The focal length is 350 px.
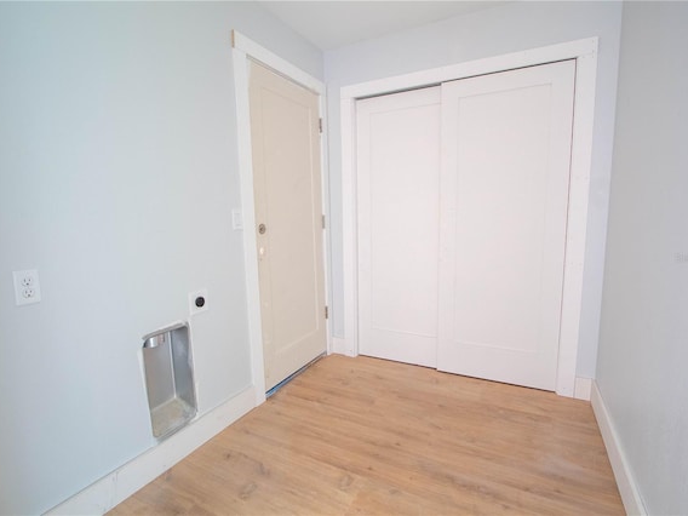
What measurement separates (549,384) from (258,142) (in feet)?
7.83

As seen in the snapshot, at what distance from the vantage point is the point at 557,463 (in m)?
1.65

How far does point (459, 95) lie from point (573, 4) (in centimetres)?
70

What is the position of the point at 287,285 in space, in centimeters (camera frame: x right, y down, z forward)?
(-40, 19, 240)

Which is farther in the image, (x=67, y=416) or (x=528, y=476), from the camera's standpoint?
(x=528, y=476)

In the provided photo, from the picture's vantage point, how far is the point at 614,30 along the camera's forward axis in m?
1.92

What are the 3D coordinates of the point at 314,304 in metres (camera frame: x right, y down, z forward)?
(-0.24, 0.36, 2.70)

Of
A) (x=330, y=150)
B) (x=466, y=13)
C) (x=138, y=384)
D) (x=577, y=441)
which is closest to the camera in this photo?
(x=138, y=384)

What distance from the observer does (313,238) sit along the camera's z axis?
2635 millimetres

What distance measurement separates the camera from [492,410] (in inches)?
82.0

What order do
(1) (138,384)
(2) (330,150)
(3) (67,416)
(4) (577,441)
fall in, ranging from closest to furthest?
(3) (67,416) → (1) (138,384) → (4) (577,441) → (2) (330,150)

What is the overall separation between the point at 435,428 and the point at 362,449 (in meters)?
0.44

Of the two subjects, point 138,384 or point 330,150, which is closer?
point 138,384

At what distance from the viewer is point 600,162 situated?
6.63 feet

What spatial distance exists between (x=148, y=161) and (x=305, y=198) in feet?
3.91

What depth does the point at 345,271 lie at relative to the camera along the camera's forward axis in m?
2.80

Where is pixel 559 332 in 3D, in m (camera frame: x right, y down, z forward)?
(1.34, 0.47, 2.23)

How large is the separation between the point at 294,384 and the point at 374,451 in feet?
2.77

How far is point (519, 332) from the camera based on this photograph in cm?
233

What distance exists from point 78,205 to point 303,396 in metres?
1.66

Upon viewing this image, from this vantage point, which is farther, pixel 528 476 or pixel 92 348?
pixel 528 476

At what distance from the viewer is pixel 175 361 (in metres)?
1.72

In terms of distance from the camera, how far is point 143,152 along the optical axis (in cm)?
146
